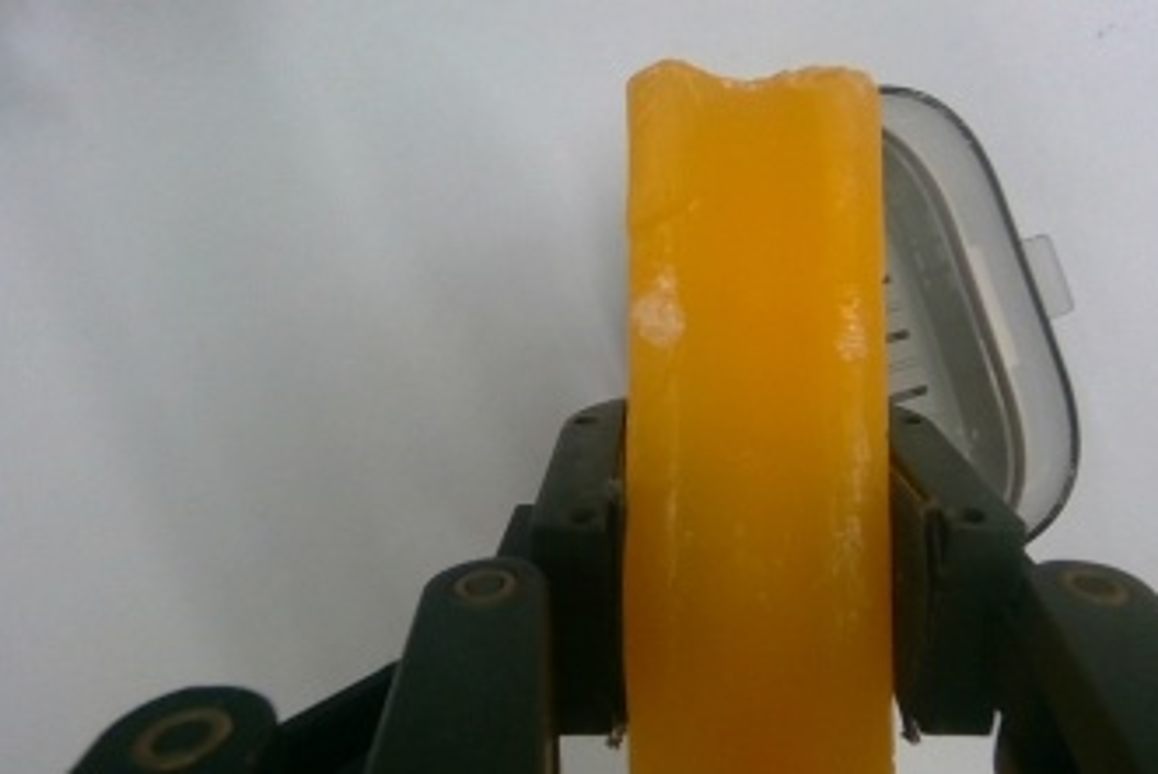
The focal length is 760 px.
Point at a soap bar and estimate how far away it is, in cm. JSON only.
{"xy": [757, 446], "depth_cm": 8.5}
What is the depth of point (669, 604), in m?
0.084
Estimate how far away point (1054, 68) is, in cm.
25.4
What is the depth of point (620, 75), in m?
0.238
